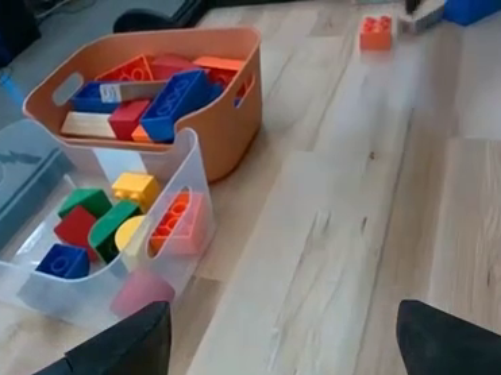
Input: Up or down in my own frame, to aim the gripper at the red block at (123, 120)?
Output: Up.
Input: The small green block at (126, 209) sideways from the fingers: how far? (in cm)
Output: 10 centimetres left.
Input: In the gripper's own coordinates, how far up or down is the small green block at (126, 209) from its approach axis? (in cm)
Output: 3 centimetres down.
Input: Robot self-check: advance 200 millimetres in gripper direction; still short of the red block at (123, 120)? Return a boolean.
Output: True
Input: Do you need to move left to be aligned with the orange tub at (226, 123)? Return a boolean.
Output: True
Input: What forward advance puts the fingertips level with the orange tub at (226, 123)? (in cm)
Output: 27 centimetres.
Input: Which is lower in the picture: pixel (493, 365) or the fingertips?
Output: Pixel (493, 365).
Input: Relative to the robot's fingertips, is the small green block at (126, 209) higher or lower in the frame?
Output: Higher.
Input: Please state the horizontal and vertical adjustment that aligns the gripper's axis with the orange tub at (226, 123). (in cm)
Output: 2 centimetres left, 3 centimetres up.
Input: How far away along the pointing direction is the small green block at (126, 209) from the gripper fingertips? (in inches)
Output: 9 inches.
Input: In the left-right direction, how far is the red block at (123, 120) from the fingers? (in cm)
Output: 11 centimetres left.
